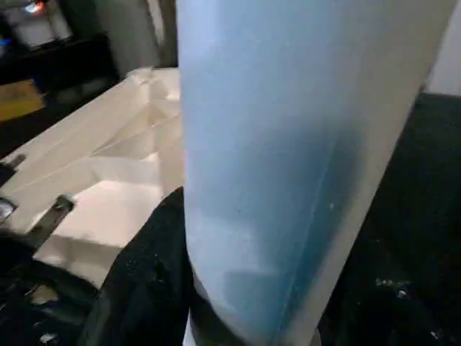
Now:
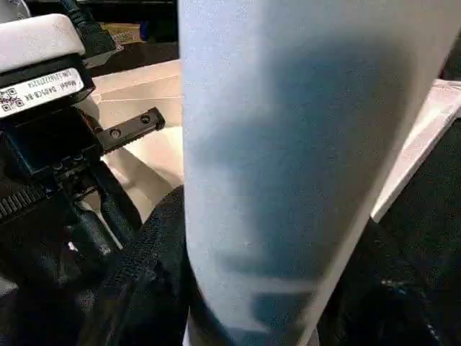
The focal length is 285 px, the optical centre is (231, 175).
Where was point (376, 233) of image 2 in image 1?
on the gripper
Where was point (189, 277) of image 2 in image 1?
on the gripper
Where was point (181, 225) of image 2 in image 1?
on the gripper
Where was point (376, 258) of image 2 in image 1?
on the gripper
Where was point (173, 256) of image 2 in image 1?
on the gripper
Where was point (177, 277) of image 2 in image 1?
on the gripper
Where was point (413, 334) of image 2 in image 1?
on the gripper
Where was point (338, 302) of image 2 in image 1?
on the gripper
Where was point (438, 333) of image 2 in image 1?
on the gripper
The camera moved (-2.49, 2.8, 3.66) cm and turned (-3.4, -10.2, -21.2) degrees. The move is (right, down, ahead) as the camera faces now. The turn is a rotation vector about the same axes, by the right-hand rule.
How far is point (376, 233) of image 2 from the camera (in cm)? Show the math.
Match in image 1: it moves with the camera, so can't triangulate
Estimated depth ≈ 7.2 cm
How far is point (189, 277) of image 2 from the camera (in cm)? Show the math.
Match in image 1: it moves with the camera, so can't triangulate
Estimated depth ≈ 7.3 cm
